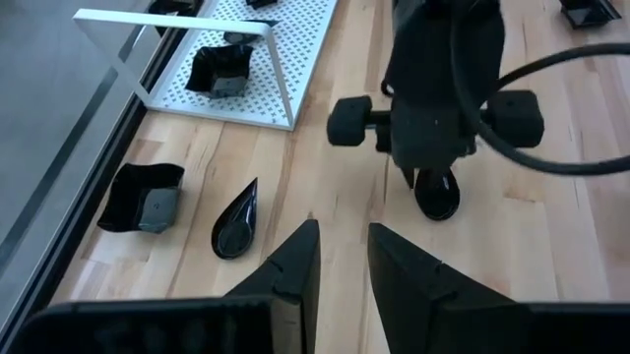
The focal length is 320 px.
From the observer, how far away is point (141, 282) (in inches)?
14.14

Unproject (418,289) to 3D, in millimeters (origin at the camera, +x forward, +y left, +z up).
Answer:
(65, -21, -23)

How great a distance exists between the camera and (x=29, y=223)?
141.2cm

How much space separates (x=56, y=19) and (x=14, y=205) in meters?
1.39

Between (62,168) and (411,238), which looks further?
(62,168)

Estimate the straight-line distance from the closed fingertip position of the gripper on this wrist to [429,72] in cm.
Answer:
13.2

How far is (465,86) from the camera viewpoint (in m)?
0.19

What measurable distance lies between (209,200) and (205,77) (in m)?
0.19

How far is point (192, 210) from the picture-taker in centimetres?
39.3

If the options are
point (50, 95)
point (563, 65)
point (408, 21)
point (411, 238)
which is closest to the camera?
point (408, 21)

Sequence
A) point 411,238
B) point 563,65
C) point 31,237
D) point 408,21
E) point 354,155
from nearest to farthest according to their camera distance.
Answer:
1. point 408,21
2. point 411,238
3. point 354,155
4. point 563,65
5. point 31,237

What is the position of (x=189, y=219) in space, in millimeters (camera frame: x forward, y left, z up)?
(389, 157, -49)

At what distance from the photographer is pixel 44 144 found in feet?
5.32

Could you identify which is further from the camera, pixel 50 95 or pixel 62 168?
pixel 50 95

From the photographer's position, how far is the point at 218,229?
0.37 m

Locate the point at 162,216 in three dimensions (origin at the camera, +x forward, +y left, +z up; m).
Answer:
(0.385, 0.188, -0.045)

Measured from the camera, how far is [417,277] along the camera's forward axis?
6.8 cm

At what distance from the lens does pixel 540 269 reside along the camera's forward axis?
32.3cm

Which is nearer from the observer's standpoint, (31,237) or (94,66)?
(31,237)

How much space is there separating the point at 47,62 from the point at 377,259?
2574 mm

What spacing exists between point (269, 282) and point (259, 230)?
0.32m

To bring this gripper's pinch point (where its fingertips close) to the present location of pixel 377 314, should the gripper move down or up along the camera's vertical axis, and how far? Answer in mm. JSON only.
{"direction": "down", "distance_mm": 117}

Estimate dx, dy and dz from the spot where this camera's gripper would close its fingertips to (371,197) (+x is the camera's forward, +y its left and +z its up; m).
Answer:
(0.269, -0.054, -0.001)

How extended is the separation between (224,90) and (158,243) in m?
0.23

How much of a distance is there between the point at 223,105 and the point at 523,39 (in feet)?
1.48

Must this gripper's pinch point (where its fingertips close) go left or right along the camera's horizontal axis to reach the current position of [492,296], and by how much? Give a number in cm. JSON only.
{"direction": "right", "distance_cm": 2.4}

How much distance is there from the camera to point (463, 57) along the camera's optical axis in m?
0.18
